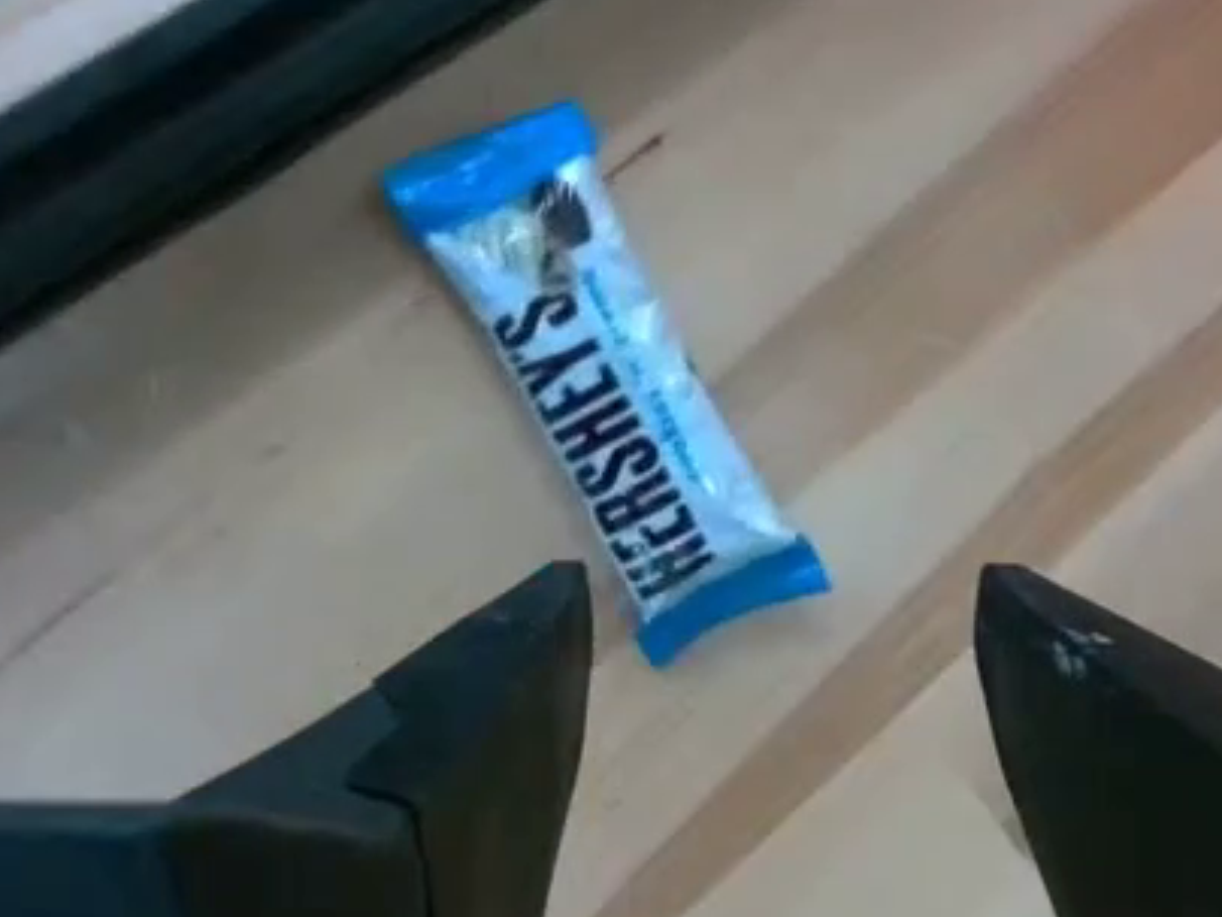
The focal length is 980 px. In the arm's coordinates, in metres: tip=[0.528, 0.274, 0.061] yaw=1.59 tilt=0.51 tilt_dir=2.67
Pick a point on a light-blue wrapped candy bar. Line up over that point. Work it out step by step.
Light-blue wrapped candy bar: at (609, 467)
Where the gripper would land: (688, 591)
Offset right in the picture ≈ -0.014 m
Offset up in the picture ≈ 0.019 m
Picture right, in the arm's axes = (cos(yaw), sin(yaw)) = (cos(1.59), sin(1.59)) = (-0.019, 1.000)
Picture up, in the arm's axes = (-sin(yaw), cos(yaw)) = (-1.000, -0.019)
Move = offset right * picture right + offset up * picture up = -0.014 * (-0.019, 1.000) + 0.019 * (-1.000, -0.019) = (-0.019, -0.014) m
Target = tip + move = (0.528, 0.274) + (-0.019, -0.014) = (0.509, 0.260) m
Distance to move = sqrt((-0.019)^2 + (-0.014)^2) = 0.024 m
Lined up before moving (within 0.02 m)? 0.024 >= 0.02, so no
